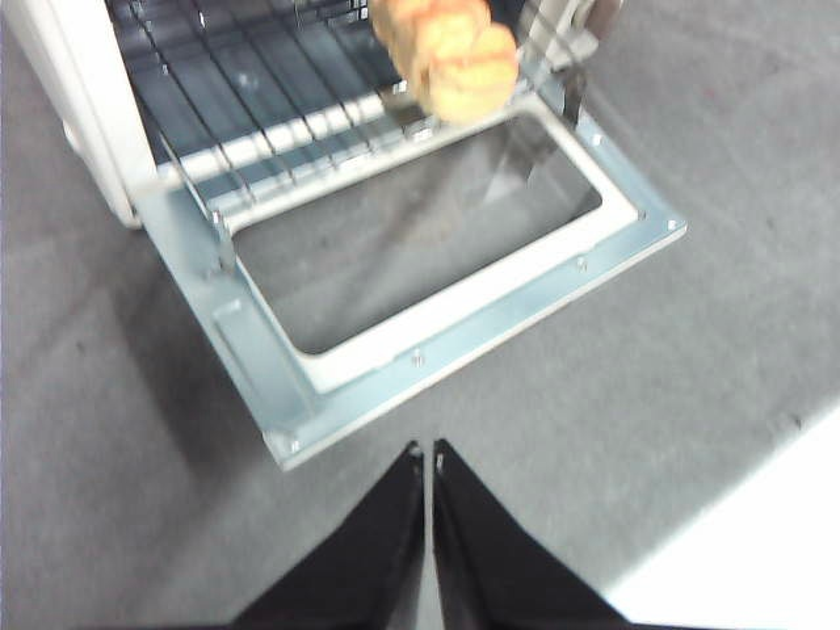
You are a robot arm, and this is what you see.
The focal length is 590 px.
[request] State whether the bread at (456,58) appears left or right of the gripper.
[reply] right
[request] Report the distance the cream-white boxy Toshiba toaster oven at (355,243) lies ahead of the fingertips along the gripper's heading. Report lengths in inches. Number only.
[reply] 10.2
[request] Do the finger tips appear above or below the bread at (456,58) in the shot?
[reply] Below
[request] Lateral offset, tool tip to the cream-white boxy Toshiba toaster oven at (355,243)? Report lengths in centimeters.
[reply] 4.8 left
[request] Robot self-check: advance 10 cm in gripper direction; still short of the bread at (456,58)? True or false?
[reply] True
